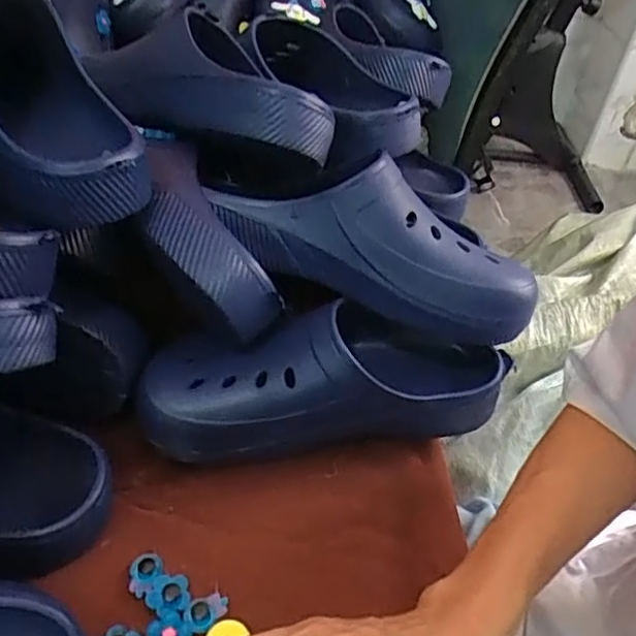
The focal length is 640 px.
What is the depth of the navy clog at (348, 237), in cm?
45.3
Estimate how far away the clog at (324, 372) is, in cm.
45.8
